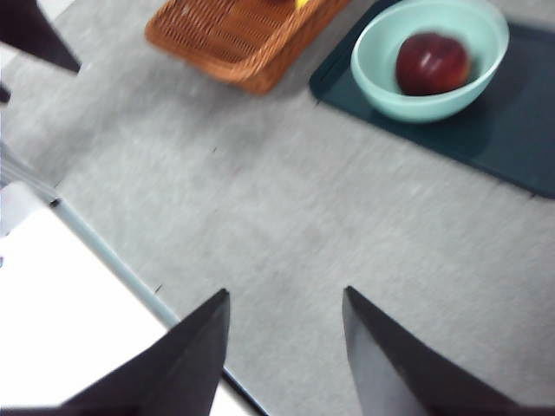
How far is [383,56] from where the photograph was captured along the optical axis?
0.376 metres

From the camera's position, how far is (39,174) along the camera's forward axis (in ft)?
1.665

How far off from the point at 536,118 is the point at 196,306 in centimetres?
33.2

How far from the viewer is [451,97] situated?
11.70 inches

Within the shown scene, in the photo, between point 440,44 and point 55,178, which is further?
point 55,178

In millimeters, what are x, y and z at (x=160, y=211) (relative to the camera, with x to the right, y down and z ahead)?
(-131, 4, 414)

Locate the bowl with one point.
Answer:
(381, 87)

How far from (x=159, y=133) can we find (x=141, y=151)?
0.031 metres

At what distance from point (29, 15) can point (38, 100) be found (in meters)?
0.362

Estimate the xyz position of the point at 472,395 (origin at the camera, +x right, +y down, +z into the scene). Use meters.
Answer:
(0.033, 0.033, 0.068)

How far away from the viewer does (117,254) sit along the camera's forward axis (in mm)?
406

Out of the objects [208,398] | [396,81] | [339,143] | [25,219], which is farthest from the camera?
[25,219]

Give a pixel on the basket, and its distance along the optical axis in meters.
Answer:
(235, 35), 0.495 meters

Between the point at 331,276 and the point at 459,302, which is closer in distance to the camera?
the point at 459,302

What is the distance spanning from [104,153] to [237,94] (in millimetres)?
182

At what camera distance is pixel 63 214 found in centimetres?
46.5

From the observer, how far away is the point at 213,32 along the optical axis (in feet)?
1.675

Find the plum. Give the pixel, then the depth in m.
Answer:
[431,63], 0.320 m

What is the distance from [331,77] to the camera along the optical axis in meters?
0.420

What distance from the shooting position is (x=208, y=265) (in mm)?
366
